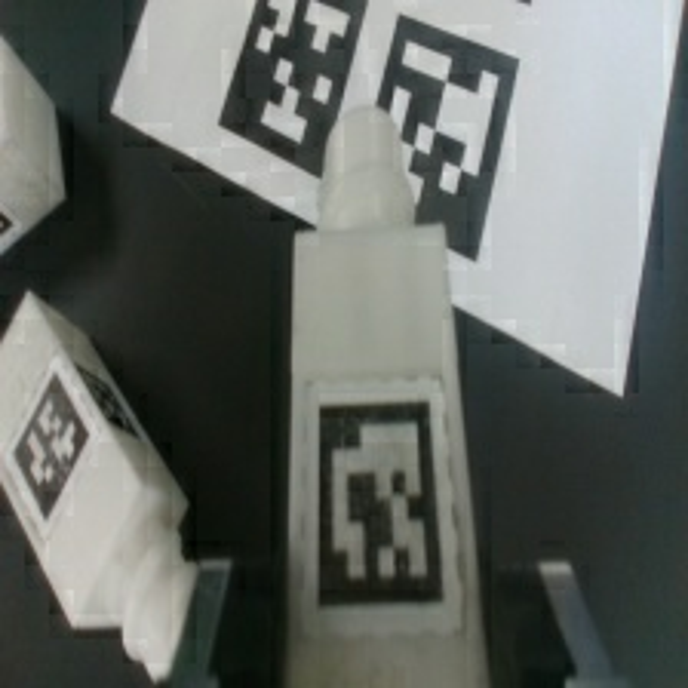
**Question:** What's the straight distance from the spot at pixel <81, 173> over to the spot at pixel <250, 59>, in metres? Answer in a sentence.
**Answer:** The spot at pixel <250, 59> lies at a distance from the spot at pixel <81, 173> of about 0.080 m.

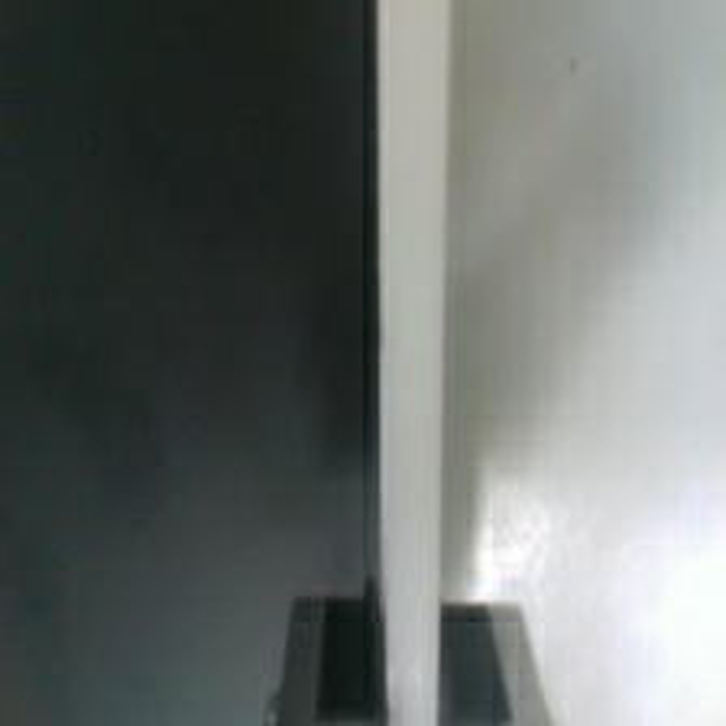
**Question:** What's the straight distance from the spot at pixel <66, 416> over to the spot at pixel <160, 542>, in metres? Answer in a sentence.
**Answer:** The spot at pixel <160, 542> lies at a distance from the spot at pixel <66, 416> of about 0.021 m.

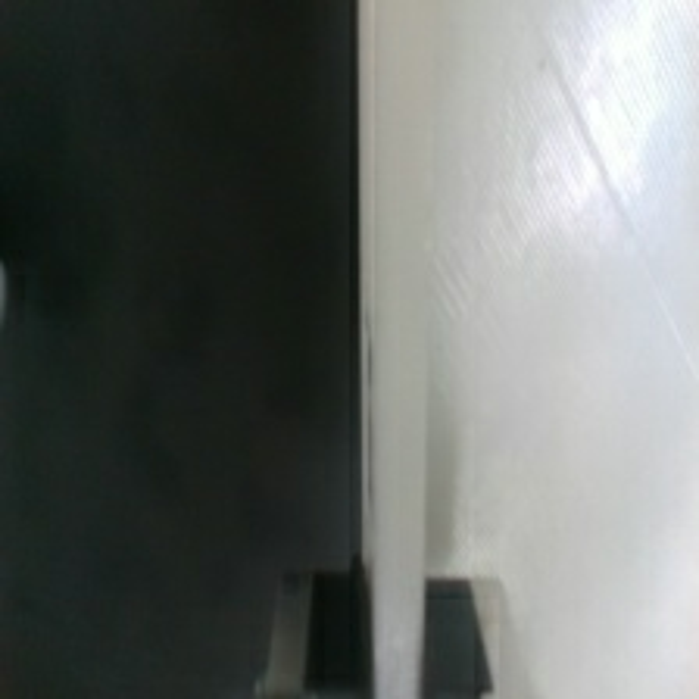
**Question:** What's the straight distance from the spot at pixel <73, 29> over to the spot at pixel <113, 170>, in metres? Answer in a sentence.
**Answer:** The spot at pixel <113, 170> lies at a distance from the spot at pixel <73, 29> of about 0.024 m.

